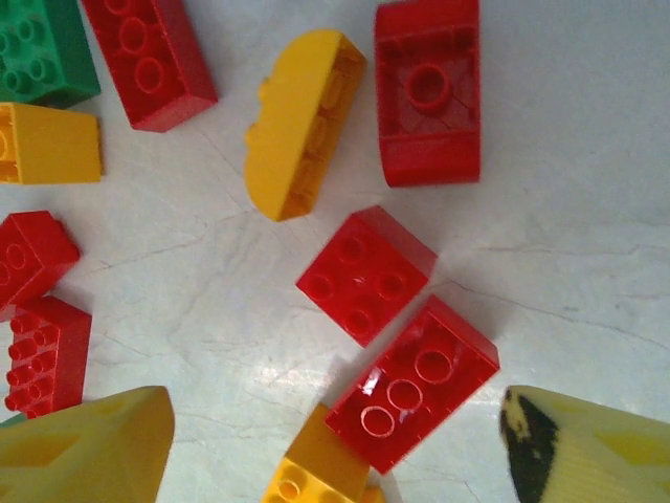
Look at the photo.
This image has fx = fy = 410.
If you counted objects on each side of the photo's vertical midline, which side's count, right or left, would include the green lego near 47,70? left
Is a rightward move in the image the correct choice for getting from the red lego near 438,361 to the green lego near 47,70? no
